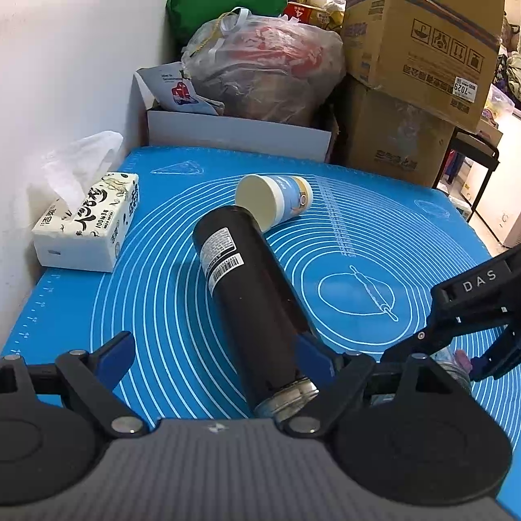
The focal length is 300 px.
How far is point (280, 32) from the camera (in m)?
0.481
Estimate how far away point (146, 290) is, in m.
0.293
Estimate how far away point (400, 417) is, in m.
0.055
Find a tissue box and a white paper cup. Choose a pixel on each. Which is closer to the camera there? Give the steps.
Tissue box: pixel (86, 240), depth ~ 27.4 cm
White paper cup: pixel (273, 198), depth ~ 32.7 cm
Compare the depths: 27.4 < 32.7
Closer: tissue box
